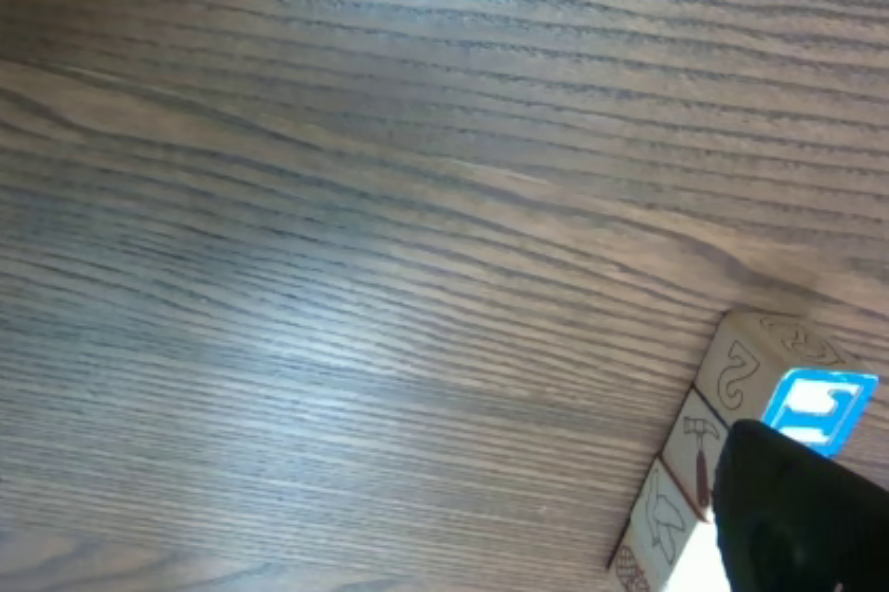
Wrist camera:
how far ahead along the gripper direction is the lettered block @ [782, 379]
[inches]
around 3.2 in

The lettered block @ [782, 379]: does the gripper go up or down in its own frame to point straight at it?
down

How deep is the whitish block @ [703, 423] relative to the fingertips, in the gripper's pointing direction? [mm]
around 98 mm

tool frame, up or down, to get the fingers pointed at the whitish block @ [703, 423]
down

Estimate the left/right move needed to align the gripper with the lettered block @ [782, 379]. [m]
right by 0.123 m

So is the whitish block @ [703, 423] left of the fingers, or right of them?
right

